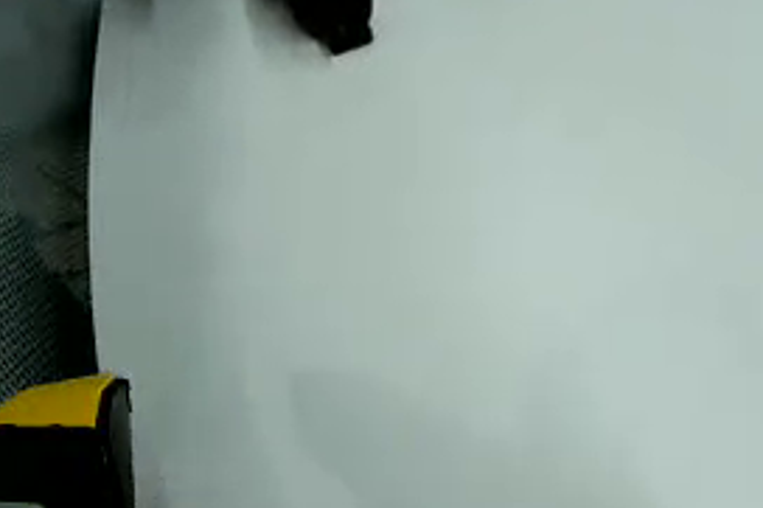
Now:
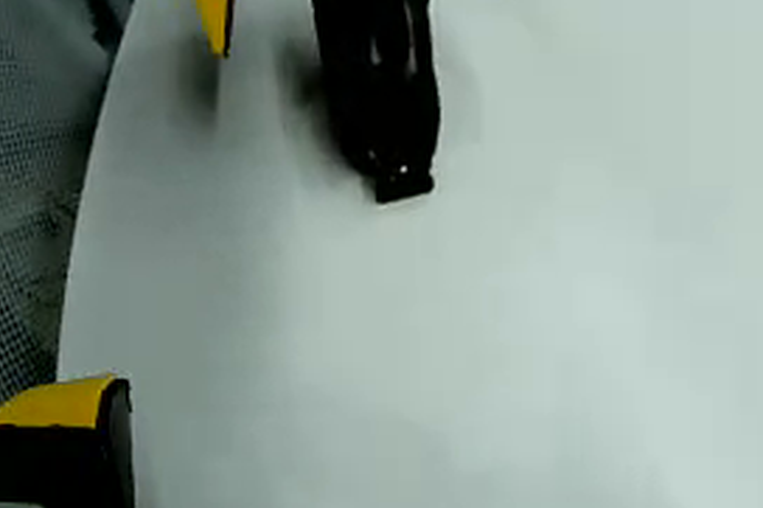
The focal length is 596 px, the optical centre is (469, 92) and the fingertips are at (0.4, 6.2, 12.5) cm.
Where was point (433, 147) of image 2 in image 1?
[369, 9]
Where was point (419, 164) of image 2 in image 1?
[359, 22]
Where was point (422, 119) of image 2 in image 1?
out of view
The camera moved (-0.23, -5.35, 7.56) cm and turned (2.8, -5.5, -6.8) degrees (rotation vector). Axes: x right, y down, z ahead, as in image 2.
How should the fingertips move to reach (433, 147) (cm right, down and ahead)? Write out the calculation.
In image 1: (369, 9)
Lens distortion: small
With the camera's turn undone = (369, 9) rotated by (-2.8, 5.5, 6.8) degrees = (436, 31)
Shift in y = 31 − 147 = -116 px
Pixels from centre = 31 − 92 = -61 px
Depth = (focal length × move down − pixels from centre × move ahead) ÷ shift = (596 × (-5.35) − (-61) × 7.56) ÷ (-116) = (-3188.6 − (-461.16)) ÷ (-116) = -2727.44 ÷ (-116) = 23.5 cm
Right of the camera = (x − centre x) × depth ÷ focal length = (433 − 469) × 23.5 ÷ 596 = -1.4 cm
Down from the camera = (y − centre y) × depth ÷ focal length = (147 − 92) × 23.5 ÷ 596 = 2.2 cm
From the fingertips = (right, down, depth) − fingertips = (-1.4, 2.2, 23.5) − (0.4, 6.2, 12.5) = (-1.8, -4.0, 11.0) cm
Between the fingers? no
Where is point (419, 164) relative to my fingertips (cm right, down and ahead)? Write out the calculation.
In image 1: (359, 22)
Lens distortion: small
With the camera's turn undone = (359, 22) rotated by (-2.8, 5.5, 6.8) degrees = (425, 43)
Shift in y = 43 − 164 = -121 px
Pixels from centre = 43 − 92 = -49 px
Depth = (focal length × move down − pixels from centre × move ahead) ÷ shift = (596 × (-5.35) − (-49) × 7.56) ÷ (-121) = (-3188.6 − (-370.44)) ÷ (-121) = -2818.16 ÷ (-121) = 23.3 cm
Right of the camera = (x − centre x) × depth ÷ focal length = (419 − 469) × 23.3 ÷ 596 = -2.0 cm
Down from the camera = (y − centre y) × depth ÷ focal length = (164 − 92) × 23.3 ÷ 596 = 2.8 cm
From the fingertips = (right, down, depth) − fingertips = (-2.0, 2.8, 23.3) − (0.4, 6.2, 12.5) = (-2.4, -3.4, 10.8) cm
Between the fingers? no
